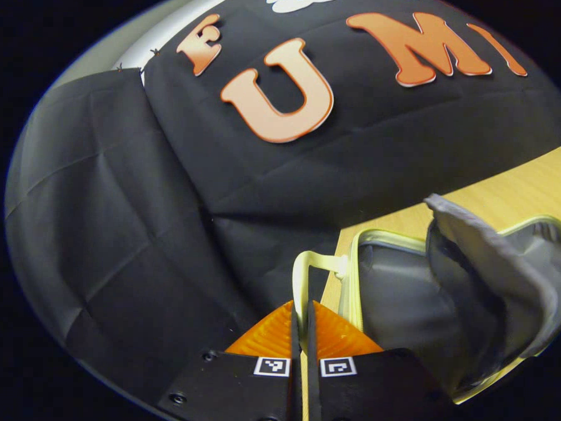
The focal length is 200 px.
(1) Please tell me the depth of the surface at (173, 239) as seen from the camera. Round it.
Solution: 62 cm
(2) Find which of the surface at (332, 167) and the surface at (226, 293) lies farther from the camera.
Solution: The surface at (226, 293)
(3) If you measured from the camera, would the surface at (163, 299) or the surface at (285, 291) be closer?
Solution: The surface at (163, 299)
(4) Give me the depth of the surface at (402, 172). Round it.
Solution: 50 cm
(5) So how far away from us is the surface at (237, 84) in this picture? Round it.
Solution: 50 cm
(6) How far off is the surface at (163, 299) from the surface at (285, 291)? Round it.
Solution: 48 cm
